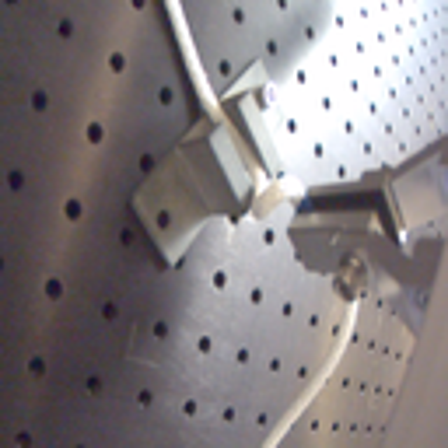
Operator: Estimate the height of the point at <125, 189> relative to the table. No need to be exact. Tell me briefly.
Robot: The point at <125, 189> is 0.00 m above the table.
